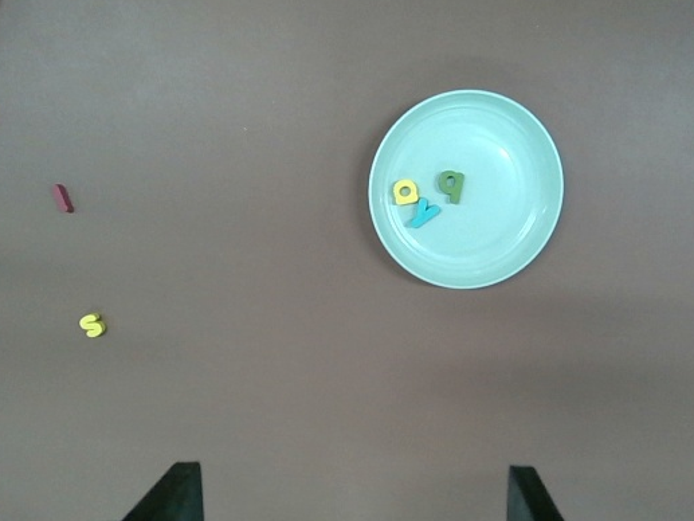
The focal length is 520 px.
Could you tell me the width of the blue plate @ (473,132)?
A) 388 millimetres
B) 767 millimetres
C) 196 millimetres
C
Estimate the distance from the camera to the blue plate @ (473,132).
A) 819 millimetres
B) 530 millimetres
B
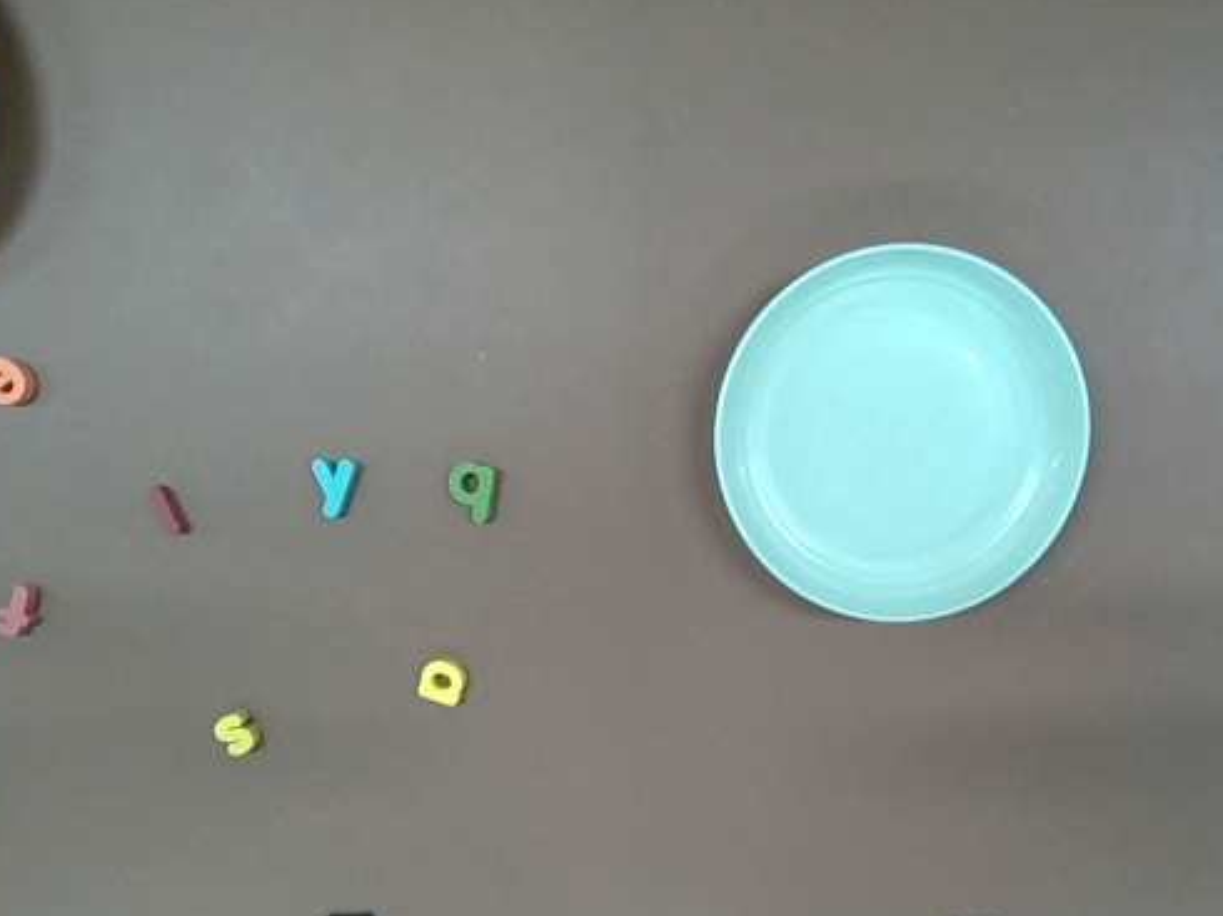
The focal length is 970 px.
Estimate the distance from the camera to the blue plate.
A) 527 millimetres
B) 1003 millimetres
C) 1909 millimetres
A
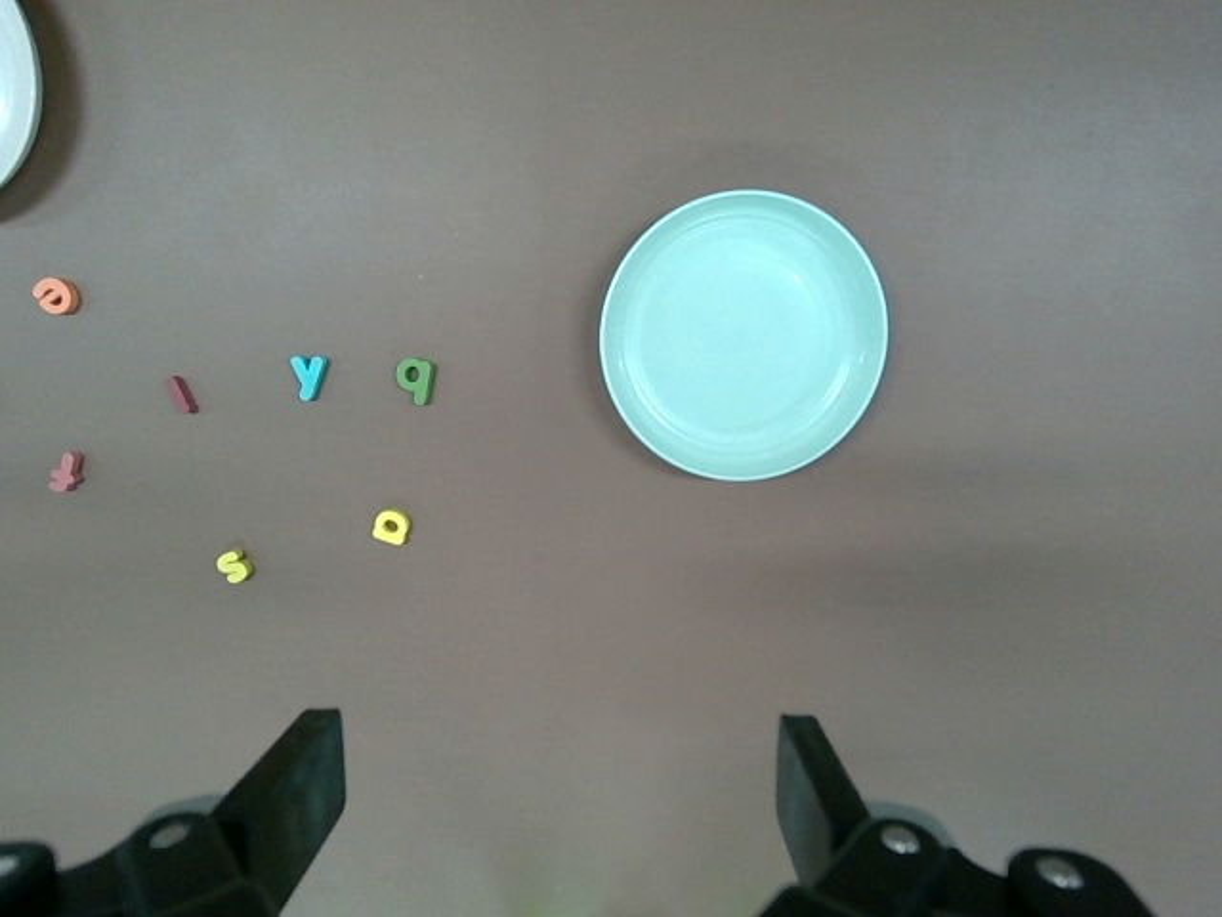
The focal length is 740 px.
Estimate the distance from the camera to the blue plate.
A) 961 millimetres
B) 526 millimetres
B
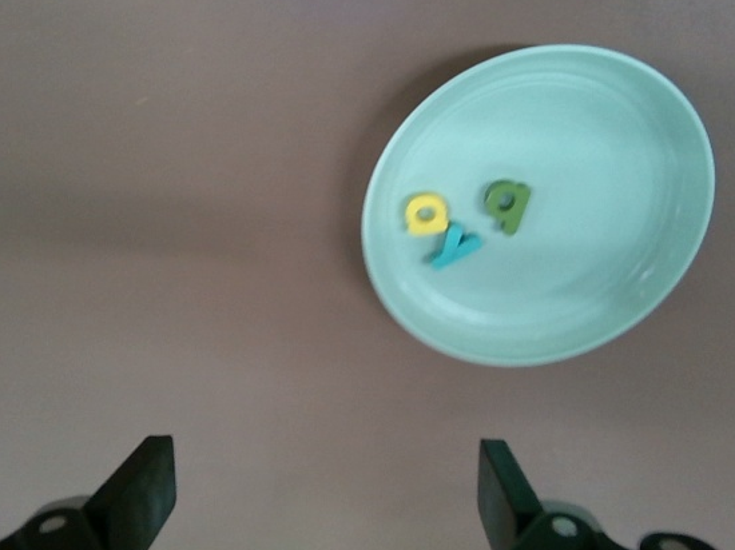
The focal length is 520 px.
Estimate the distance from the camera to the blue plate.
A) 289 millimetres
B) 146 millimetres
A
